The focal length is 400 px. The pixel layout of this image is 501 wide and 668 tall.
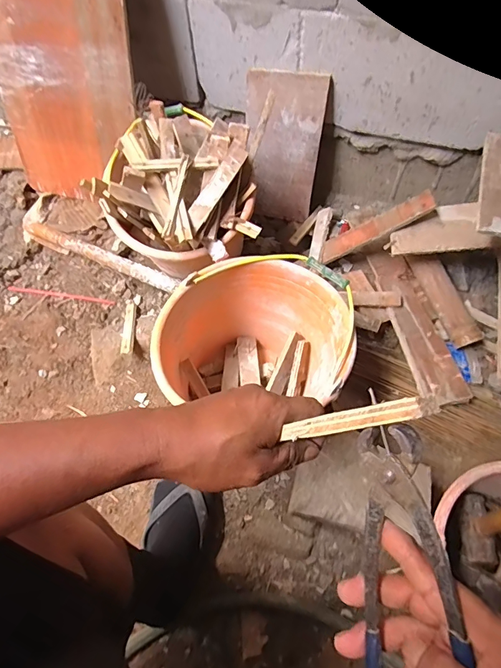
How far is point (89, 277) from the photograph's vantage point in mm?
956

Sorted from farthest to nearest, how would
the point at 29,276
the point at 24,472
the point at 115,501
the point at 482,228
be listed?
the point at 29,276 > the point at 115,501 > the point at 482,228 > the point at 24,472

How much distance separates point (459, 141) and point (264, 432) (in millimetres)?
841

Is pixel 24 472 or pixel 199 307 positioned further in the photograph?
pixel 199 307

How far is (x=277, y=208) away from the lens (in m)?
0.997

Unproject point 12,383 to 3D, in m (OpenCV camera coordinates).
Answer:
(-0.485, 0.101, 0.816)

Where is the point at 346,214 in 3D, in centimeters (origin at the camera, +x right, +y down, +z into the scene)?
(24.3, -30.1, 101.1)

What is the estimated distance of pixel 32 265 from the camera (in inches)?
38.52

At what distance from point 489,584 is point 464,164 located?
810 millimetres

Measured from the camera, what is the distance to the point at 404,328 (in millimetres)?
853

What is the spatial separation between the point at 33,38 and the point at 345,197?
743 mm

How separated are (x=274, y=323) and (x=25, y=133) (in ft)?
2.417

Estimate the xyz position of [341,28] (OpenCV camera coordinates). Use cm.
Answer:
(16.3, -54.3, 71.3)

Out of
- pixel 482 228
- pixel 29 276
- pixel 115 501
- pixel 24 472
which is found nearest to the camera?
pixel 24 472

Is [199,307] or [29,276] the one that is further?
[29,276]

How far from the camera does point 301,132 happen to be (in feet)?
2.818

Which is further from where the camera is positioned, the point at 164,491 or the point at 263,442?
the point at 164,491

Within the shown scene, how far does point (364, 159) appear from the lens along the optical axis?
93.5 cm

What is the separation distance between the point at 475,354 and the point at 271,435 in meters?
0.759

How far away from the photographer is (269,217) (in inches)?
40.60

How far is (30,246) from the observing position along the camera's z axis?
995 millimetres

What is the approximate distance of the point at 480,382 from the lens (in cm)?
82.9

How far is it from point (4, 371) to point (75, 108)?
0.573m
